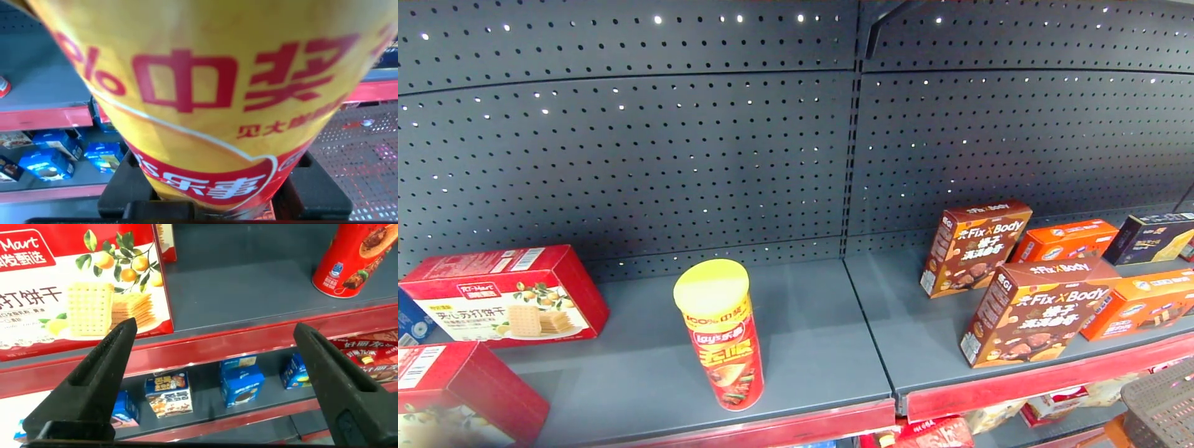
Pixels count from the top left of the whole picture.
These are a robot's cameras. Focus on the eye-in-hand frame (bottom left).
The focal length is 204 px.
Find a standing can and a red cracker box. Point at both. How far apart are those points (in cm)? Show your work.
Standing can: at (354, 258), depth ≈ 24.5 cm
Red cracker box: at (74, 286), depth ≈ 18.0 cm
Difference across the image ≈ 30.5 cm
Depth difference = 24.5 − 18.0 = 6.5 cm
Straight-line distance = √(difference across the image² + depth difference²) = √(30.5² + 6.5²) = 31.2 cm
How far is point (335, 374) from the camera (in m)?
0.088
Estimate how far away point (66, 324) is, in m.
0.211
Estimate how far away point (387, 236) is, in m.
0.222
